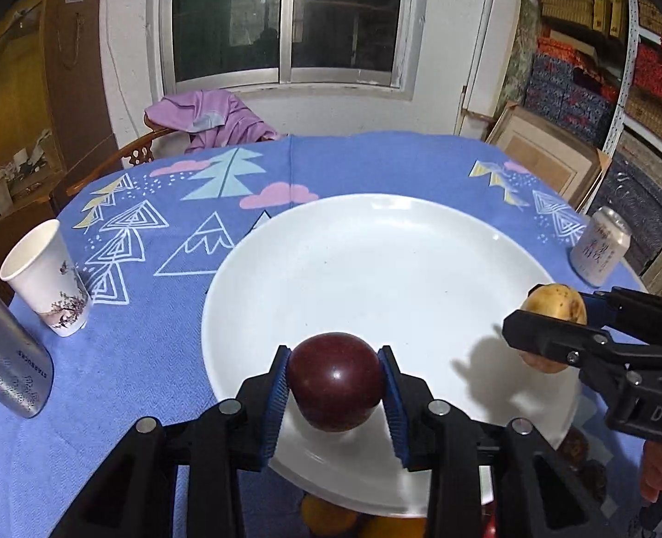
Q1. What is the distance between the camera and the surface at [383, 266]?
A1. Around 233 millimetres.

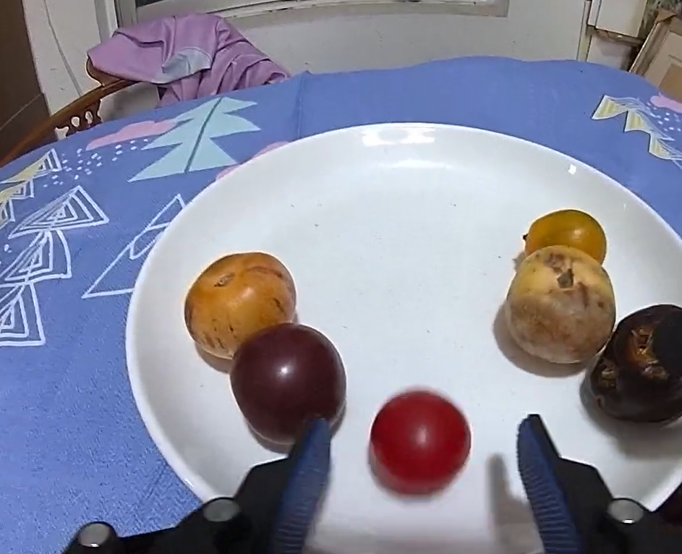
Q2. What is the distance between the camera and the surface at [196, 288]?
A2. Around 165 millimetres.

